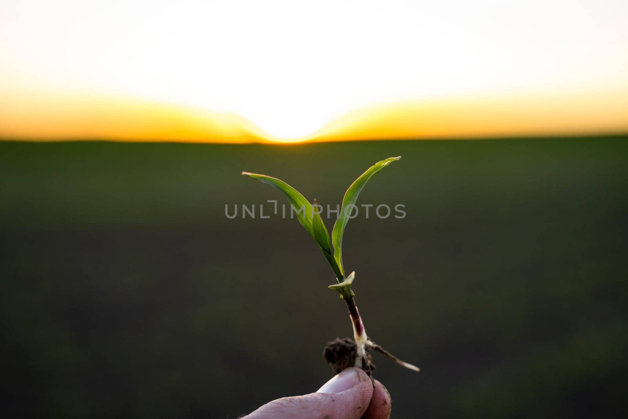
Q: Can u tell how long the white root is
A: 2.1 cm.
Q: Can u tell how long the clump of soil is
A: 1.9 cm.
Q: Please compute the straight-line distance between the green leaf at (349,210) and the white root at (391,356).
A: 5.7 cm.
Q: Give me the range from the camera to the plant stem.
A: 22.1 cm.
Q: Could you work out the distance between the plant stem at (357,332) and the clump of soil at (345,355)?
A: 0.9 cm.
